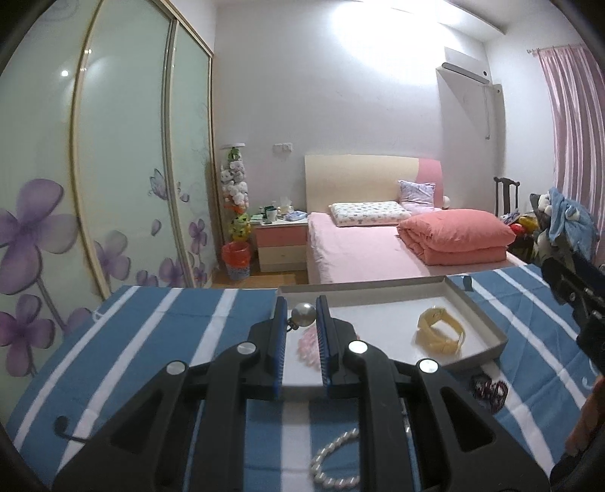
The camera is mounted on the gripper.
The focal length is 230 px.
Depth check: which is nearer the camera, the spot at (x=354, y=383) or the spot at (x=124, y=306)? the spot at (x=354, y=383)
Of the spot at (x=466, y=172) and the spot at (x=181, y=235), which one is farther from the camera? the spot at (x=466, y=172)
So is the spot at (x=278, y=327) further from the camera than 0.061 meters, would you say? Return a boolean. true
What is the distance between the camera and the spot at (x=434, y=178)? Answer in meters. 2.09 meters
Give me the depth of the spot at (x=318, y=175). Answer in meters. 2.10 meters
